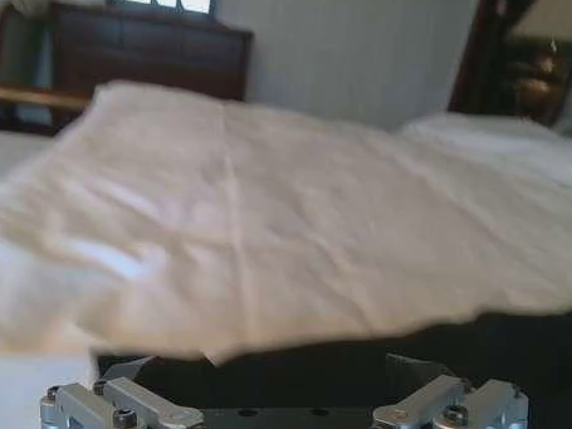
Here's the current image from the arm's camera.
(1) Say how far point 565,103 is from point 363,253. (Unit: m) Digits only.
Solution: 2.61
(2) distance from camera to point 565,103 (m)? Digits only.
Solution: 2.70
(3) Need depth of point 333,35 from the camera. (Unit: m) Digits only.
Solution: 3.56
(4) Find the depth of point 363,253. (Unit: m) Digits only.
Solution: 0.55
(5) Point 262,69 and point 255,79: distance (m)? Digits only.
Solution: 0.08
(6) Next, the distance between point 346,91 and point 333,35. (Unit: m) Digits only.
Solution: 0.39
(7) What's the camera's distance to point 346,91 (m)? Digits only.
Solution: 3.69
